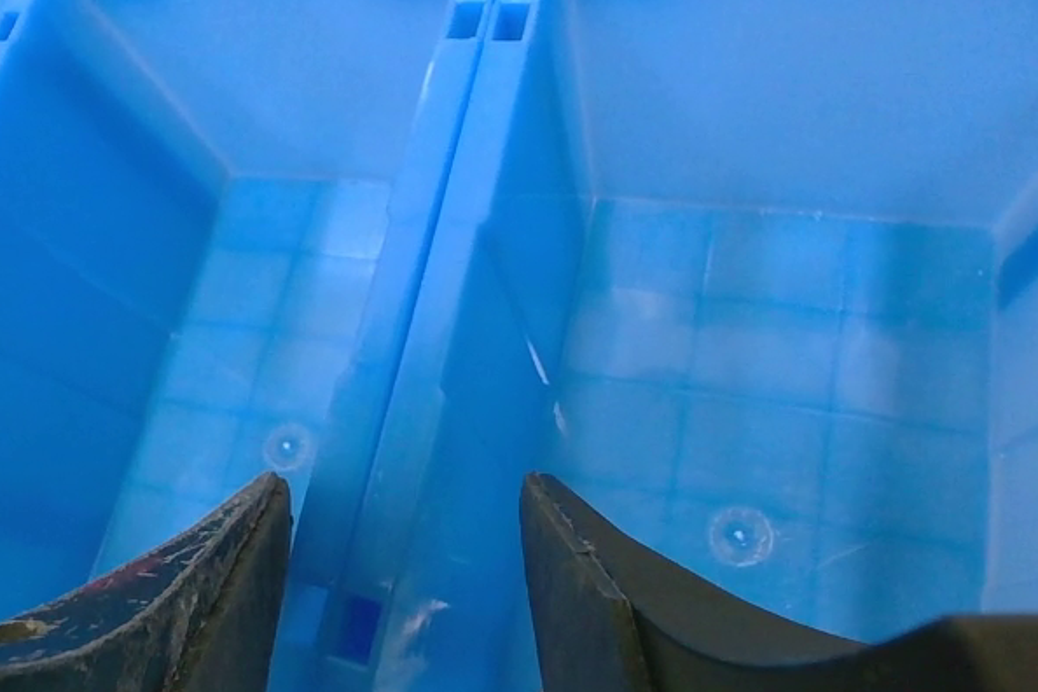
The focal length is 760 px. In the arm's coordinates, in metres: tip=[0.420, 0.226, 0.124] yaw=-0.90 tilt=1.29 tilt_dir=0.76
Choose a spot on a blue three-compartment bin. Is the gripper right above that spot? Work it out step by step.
Blue three-compartment bin: at (682, 229)
Spot straight below the gripper: (408, 486)
Offset right in the image ≈ 0.068 m
Offset up in the image ≈ 0.111 m
Image right, in the arm's axes = (cos(yaw), sin(yaw)) = (cos(-0.90), sin(-0.90)) = (0.622, -0.783)
Image up, in the arm's axes = (-sin(yaw), cos(yaw)) = (0.783, 0.622)
Move = offset right * image right + offset up * image up = 0.068 * (0.622, -0.783) + 0.111 * (0.783, 0.622) = (0.129, 0.016) m
Target = tip + move = (0.420, 0.226) + (0.129, 0.016) = (0.549, 0.242) m
Length of the move = sqrt(0.129^2 + 0.016^2) = 0.130 m
Lined up (within 0.02 m)? 0.130 >= 0.02, so no
